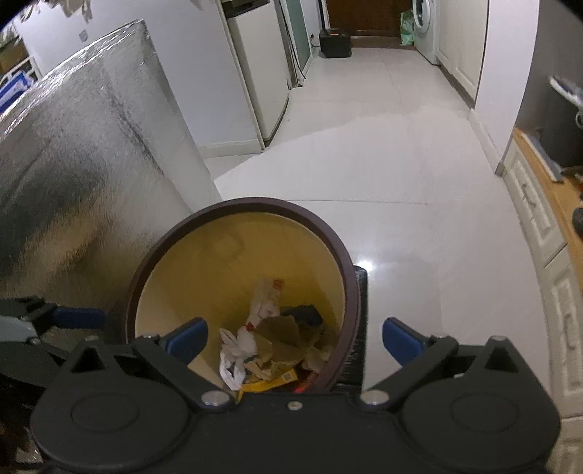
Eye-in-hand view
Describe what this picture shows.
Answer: A black gripper with blue tips is held over an open round bin containing crumpled waste, in a room with a pale tiled floor and cabinets along the right side.
Can you tell how far the point seen at (90,146) is from the camera? Reply in plain English.
Answer: It's roughly 26 centimetres from the lens.
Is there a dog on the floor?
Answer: No, there isn't one.
Tell me how far into the scene the spot at (447,53) sits, measured from the camera. Reply in plain English.
Answer: 127 centimetres, roughly.
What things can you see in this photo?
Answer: A round bin with rubbish in it, a black gripper with blue tips, a large silver surface, cabinets with drawers, a pale tiled floor and a white front-loading appliance are in view.
depth of the spot at (241,62)
Reply in plain English.
Answer: Roughly 85 centimetres.
Guess how far the spot at (349,135) is from the lens. Reply in plain English.
Answer: It's about 117 centimetres away.
